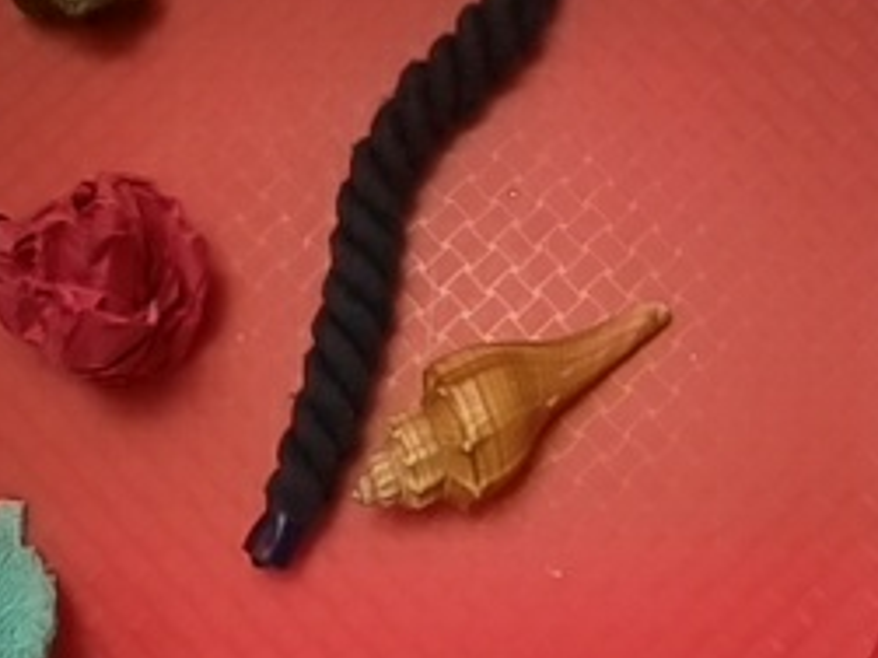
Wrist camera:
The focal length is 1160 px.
Q1. Reading the picture downward from its upper edge, which comes last, the red cloth ball or the tan shell? Answer in JSON.
A1. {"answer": "the tan shell"}

Q2. Which side of the tan shell, left or right from the camera's view, can a gripper come in from sideways with no risk of bumping the red cloth ball? Answer in JSON.
A2. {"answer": "right"}

Q3. If this photo were flipped top-to-bottom, would the tan shell appear to the left or right of the red cloth ball? Answer in JSON.
A3. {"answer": "right"}

Q4. If one arm comes in from the left edge of the photo and another from the right, which arm is nearer to the red tray at x=781, y=47, left or right? Answer in JSON.
A4. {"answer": "right"}

